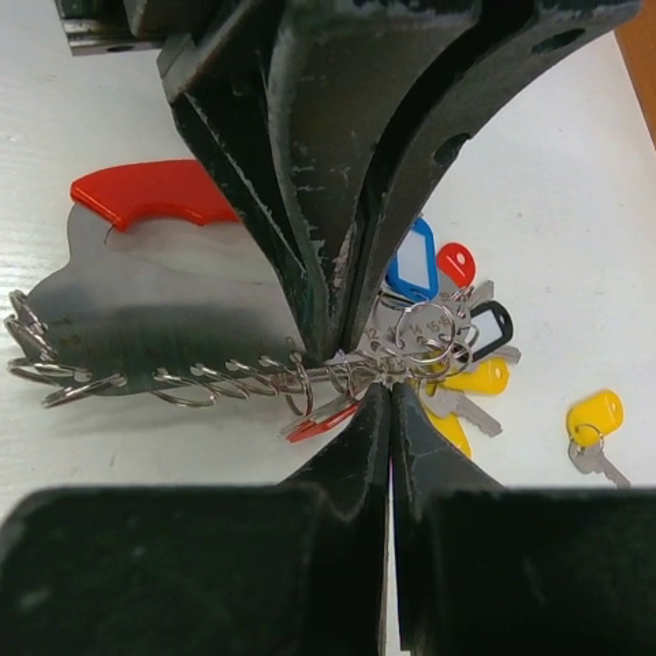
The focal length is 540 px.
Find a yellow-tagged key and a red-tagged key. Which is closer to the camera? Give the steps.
Yellow-tagged key: at (596, 416), depth: about 28.3 cm
Red-tagged key: at (457, 263), depth: about 24.9 cm
Compare the depths: 24.9 < 28.3
Closer to the camera: red-tagged key
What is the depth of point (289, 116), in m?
0.07
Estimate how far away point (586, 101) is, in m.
0.34
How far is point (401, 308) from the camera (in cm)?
19.3
